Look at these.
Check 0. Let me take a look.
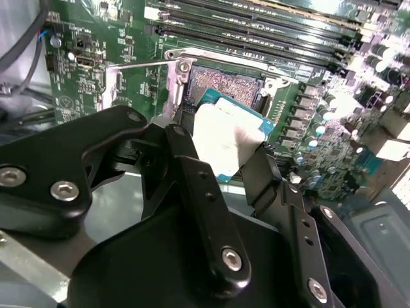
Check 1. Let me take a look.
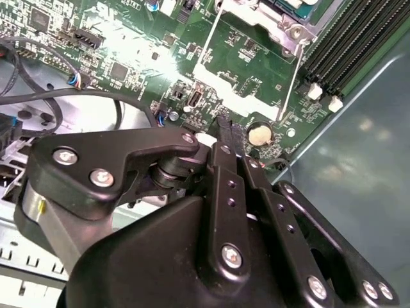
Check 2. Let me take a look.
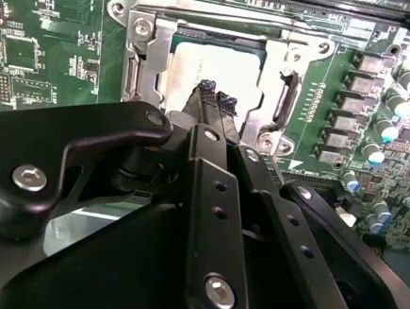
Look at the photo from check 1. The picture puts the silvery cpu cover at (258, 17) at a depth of 15.9 cm.
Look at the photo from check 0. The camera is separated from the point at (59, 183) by 6.2 cm.
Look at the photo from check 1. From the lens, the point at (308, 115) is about 21.0 cm away.
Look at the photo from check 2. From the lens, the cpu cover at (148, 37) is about 16.2 cm away.
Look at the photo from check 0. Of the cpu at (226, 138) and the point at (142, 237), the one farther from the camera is the cpu at (226, 138).
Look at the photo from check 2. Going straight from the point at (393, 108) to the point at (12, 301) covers 17.9 cm.
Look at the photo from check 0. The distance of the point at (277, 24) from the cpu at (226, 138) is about 10.0 cm.
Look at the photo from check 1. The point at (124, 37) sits 17.5 cm from the camera.
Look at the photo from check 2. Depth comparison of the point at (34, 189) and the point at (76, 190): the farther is the point at (76, 190).
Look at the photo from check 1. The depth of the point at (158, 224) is 7.0 cm.
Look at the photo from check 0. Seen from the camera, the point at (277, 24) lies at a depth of 18.1 cm.
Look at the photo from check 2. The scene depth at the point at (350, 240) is 10.7 cm.
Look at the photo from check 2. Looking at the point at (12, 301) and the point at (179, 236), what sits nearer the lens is the point at (12, 301).
